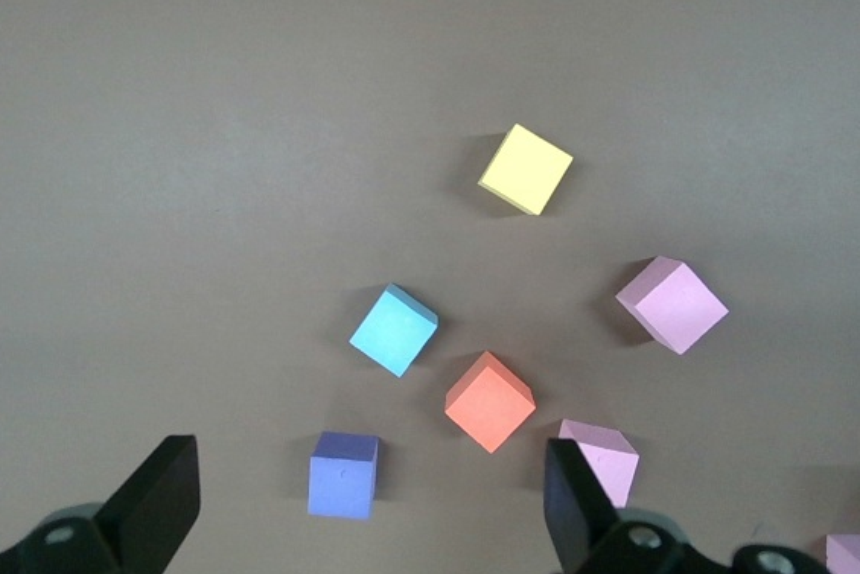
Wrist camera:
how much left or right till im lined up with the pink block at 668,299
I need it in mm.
247 millimetres right.

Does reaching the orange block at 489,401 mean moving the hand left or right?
Right.

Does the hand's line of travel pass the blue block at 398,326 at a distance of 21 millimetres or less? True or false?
False.

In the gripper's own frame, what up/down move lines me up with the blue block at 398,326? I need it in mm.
45 millimetres down.

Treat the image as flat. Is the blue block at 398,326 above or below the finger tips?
Above.

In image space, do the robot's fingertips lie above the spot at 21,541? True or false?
True.

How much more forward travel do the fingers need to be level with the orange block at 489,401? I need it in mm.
Around 380 millimetres.

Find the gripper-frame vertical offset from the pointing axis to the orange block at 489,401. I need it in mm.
114 millimetres down.

